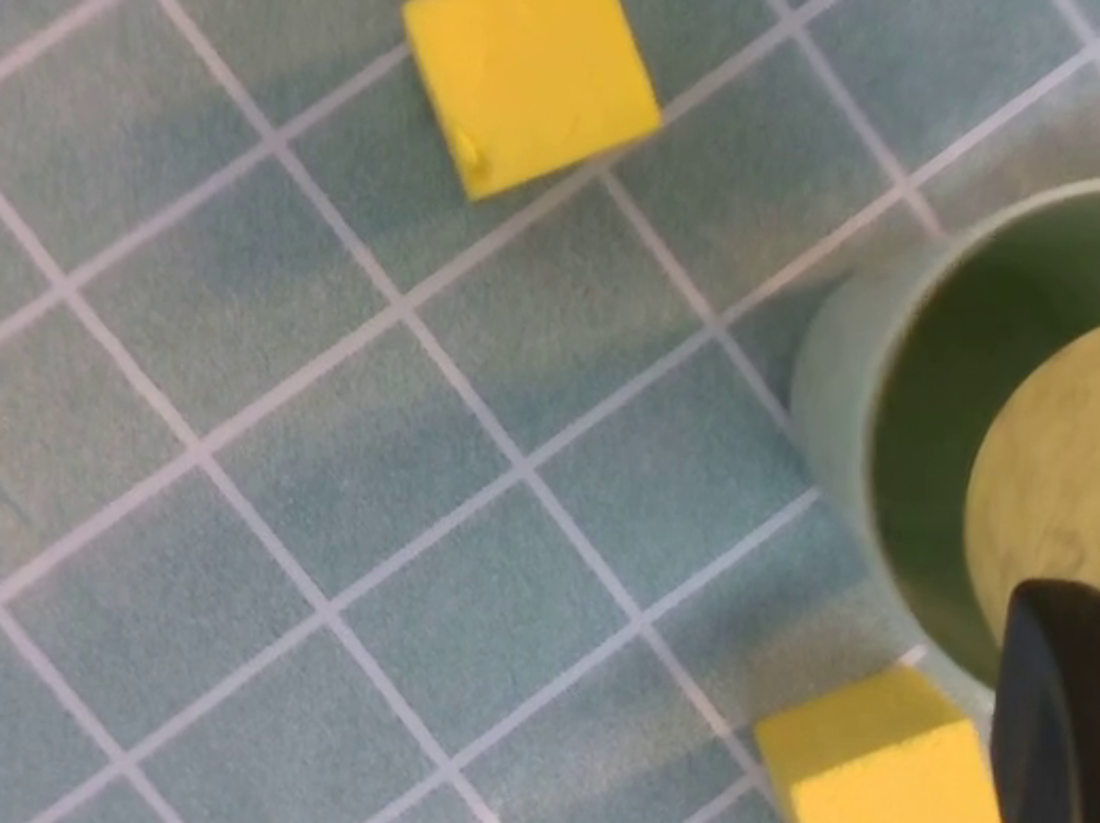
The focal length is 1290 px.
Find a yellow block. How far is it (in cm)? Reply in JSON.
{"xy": [524, 47], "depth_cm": 21.9}
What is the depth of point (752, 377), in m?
0.261
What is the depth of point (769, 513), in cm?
26.2
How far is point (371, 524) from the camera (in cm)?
25.4
